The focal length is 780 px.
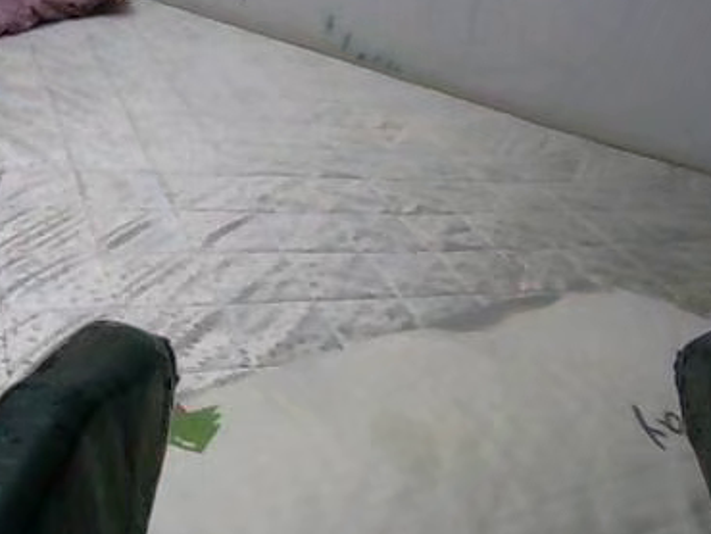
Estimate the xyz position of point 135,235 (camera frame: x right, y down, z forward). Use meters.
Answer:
(-0.232, -0.032, 0.835)

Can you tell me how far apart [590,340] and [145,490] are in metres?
0.470

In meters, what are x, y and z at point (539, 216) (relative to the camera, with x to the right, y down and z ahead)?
(0.254, -0.069, 1.073)

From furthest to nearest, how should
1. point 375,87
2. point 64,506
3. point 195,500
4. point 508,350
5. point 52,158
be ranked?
1. point 375,87
2. point 52,158
3. point 508,350
4. point 195,500
5. point 64,506

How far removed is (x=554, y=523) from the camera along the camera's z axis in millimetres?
368

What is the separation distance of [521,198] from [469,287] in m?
0.288

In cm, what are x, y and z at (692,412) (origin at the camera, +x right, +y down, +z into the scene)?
(4.5, 1.9, 10.2)

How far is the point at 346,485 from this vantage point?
0.371 m

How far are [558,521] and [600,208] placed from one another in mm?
839

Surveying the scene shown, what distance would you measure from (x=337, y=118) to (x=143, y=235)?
50.4 centimetres

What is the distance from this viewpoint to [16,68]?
1.180 m

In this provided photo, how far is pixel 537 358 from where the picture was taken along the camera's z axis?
48.2 cm

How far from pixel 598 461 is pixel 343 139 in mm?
841

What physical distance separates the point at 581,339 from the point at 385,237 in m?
0.443

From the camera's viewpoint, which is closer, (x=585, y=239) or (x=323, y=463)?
(x=323, y=463)

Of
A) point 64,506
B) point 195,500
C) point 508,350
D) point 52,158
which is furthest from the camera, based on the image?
point 52,158

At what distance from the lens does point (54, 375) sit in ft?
0.256

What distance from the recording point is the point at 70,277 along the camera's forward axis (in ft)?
2.441

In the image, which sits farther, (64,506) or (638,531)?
(638,531)

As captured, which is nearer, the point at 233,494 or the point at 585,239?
the point at 233,494

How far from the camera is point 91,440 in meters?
0.073

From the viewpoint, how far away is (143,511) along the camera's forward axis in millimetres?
91

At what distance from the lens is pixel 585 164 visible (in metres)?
1.283
